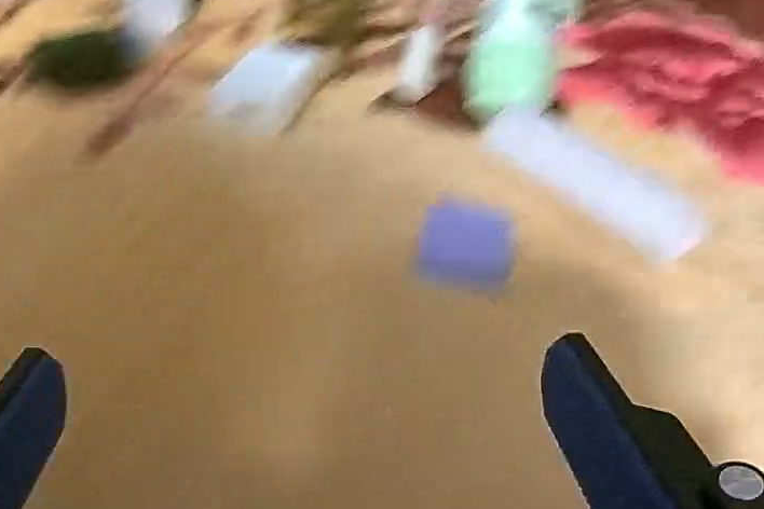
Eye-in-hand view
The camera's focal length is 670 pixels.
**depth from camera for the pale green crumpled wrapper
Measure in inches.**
12.9 inches

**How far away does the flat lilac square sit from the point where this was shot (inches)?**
8.4 inches

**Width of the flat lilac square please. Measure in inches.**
1.3 inches

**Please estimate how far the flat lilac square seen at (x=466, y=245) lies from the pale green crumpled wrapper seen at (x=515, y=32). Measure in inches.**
6.2 inches

